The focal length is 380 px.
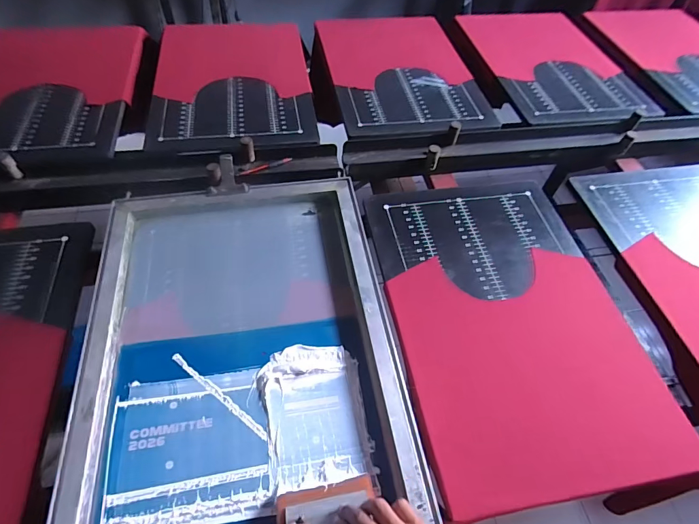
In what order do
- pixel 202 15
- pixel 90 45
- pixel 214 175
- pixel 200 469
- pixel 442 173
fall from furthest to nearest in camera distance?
pixel 202 15
pixel 90 45
pixel 442 173
pixel 214 175
pixel 200 469

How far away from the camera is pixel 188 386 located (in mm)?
561

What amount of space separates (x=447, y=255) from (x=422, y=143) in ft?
0.96

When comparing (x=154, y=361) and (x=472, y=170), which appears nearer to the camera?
(x=154, y=361)

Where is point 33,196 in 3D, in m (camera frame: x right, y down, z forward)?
(-0.621, -0.128, 0.753)

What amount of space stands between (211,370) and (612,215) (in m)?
0.84

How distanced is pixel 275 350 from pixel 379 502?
27.4 centimetres

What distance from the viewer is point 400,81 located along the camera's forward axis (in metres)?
1.07

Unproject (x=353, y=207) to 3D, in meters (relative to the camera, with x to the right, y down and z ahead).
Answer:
(0.007, -0.103, 0.744)

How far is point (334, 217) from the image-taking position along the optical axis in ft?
2.47

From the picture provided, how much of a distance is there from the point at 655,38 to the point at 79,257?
1.74m

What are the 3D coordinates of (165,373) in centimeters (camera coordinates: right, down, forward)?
(-28.0, 17.0, 57.1)

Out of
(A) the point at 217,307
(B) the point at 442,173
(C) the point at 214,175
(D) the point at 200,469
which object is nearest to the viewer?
(D) the point at 200,469

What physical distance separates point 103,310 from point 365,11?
2.03 m

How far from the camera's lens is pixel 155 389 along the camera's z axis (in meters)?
0.56

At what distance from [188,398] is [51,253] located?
386mm

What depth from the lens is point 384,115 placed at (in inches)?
38.53

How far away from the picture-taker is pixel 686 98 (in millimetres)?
1102

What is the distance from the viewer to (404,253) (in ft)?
2.42

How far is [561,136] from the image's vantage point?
95.1cm

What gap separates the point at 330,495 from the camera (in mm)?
469

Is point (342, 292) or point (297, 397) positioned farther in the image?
point (342, 292)

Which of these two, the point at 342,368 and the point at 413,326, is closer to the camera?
the point at 342,368
